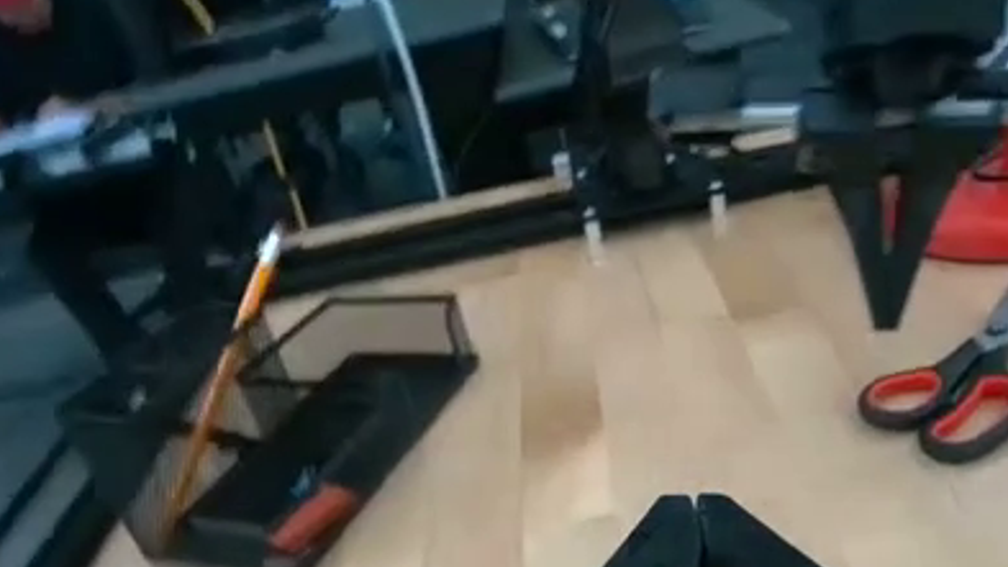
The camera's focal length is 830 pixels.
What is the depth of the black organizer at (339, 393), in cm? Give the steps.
Physical size ≈ 22.0 cm
Edge pixels: (131, 532), (423, 298)
Apparent size = √((423 − 131)² + (532 − 298)²) = 374 px
Depth = focal length × physical size ÷ apparent size = 830 × 22.0 ÷ 374 = 48.8 cm
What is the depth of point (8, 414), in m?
2.551
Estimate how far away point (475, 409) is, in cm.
51.0
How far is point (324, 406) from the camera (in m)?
0.469
